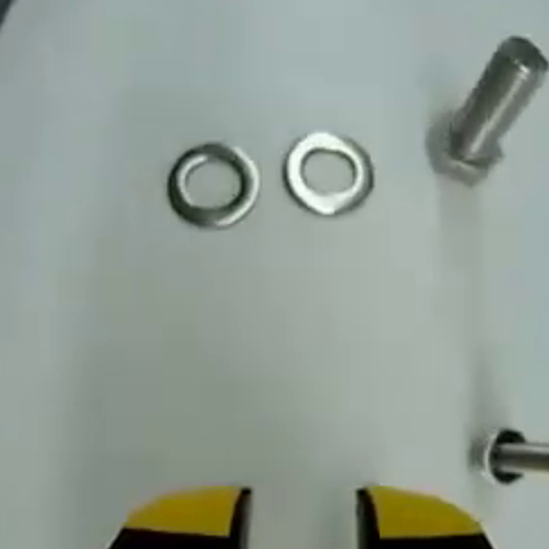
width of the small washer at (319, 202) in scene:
3cm
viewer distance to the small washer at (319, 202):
18cm
